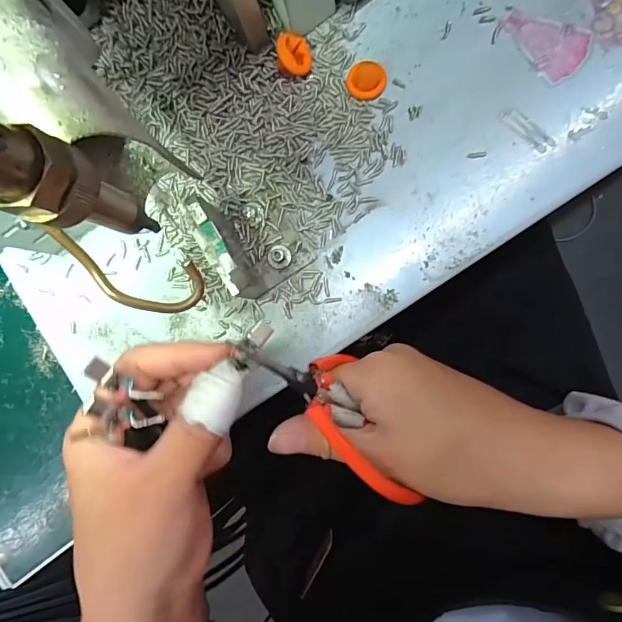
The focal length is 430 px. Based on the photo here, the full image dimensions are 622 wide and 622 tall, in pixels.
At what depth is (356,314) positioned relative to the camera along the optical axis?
22.2cm

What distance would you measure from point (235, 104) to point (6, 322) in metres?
0.193

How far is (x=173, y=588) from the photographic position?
17.2 centimetres

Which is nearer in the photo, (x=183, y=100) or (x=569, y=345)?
(x=183, y=100)

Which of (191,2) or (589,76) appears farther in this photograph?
(191,2)

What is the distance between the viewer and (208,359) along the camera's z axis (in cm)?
17.4

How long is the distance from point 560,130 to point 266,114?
0.149 m

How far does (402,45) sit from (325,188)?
0.084 meters

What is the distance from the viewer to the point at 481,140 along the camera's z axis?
0.216 m

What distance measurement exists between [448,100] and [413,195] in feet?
0.169

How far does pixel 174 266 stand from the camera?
235mm

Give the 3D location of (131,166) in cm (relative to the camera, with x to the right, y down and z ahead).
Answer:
(-6.5, -5.3, 15.5)

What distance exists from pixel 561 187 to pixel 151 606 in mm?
258

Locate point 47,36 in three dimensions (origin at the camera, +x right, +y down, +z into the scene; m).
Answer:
(-0.070, -0.073, 0.113)

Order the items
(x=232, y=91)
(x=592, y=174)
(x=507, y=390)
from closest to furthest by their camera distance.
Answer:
(x=592, y=174), (x=232, y=91), (x=507, y=390)

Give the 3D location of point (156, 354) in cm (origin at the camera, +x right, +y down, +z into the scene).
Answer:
(-6.4, 1.8, 17.6)

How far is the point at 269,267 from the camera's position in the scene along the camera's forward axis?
8.91 inches

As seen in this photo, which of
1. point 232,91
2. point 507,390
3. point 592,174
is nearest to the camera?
point 592,174

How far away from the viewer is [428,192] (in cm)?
21.8

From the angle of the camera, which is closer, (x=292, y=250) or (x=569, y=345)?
(x=292, y=250)

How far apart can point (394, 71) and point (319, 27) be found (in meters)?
0.046

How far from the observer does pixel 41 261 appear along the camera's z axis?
0.245 m

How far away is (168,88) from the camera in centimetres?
23.4
